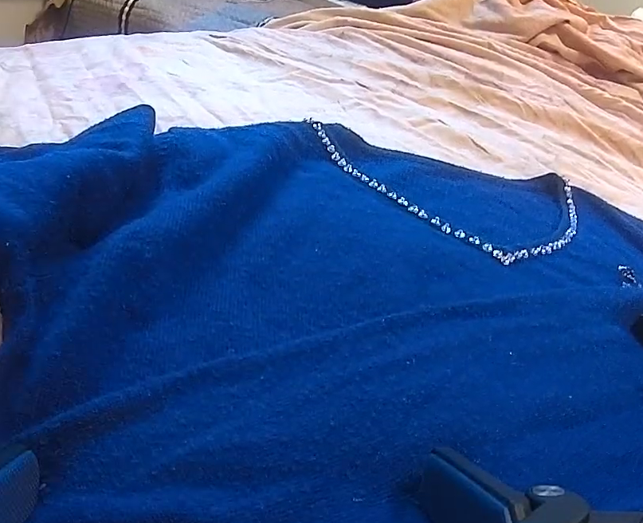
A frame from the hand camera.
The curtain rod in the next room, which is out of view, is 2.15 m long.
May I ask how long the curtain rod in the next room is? The curtain rod in the next room is 2.15 m long.
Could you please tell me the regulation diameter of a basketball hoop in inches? A regulation basketball hoop has an inside diameter of 18 inches.
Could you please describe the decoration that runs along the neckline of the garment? The neckline is trimmed with a row of small, shiny, silvery bead-like pieces.
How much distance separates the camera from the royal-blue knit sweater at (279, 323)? 20.0 centimeters
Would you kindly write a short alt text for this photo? A blue knit top with a sparkly neckline lies spread out on a bed-like surface covered in pale, wrinkled fabric.
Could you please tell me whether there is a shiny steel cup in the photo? No, there isn't.
